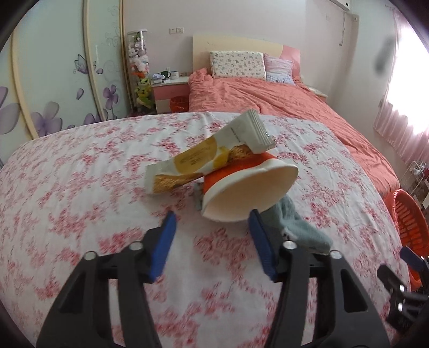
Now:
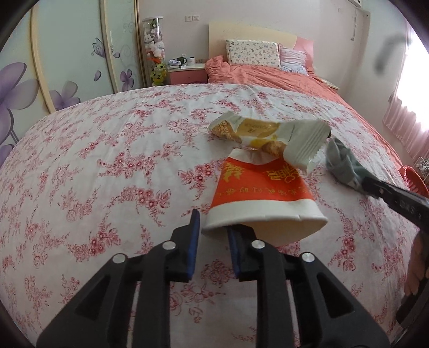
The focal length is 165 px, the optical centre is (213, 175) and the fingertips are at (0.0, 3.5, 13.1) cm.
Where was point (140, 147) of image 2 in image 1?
[77, 205]
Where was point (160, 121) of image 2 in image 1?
[98, 173]
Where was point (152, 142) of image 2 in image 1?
[86, 200]
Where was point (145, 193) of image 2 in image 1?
[75, 256]
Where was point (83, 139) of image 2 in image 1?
[43, 185]
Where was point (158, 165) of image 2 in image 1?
[86, 228]
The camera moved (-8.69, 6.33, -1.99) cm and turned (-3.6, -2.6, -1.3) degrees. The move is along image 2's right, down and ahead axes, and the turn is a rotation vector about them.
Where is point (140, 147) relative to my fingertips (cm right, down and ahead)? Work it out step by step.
Same point in image 1: (77, 205)
Lens distortion: too large to triangulate
Estimated depth ≈ 19.9 cm
Right of the camera ≈ -9.6 cm
Down from the camera ≈ -3.6 cm
Offset = (right, down, depth) − fingertips = (-9.6, -3.6, 19.9) − (0.0, 3.5, 13.1) = (-9.6, -7.1, 6.8) cm
Between the fingers? no
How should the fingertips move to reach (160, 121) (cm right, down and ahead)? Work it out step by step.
Same point in image 1: (98, 173)
Lens distortion: too large to triangulate
Estimated depth ≈ 23.9 cm
Right of the camera ≈ -8.3 cm
Down from the camera ≈ -8.3 cm
Offset = (right, down, depth) − fingertips = (-8.3, -8.3, 23.9) − (0.0, 3.5, 13.1) = (-8.3, -11.8, 10.8) cm
Between the fingers? no
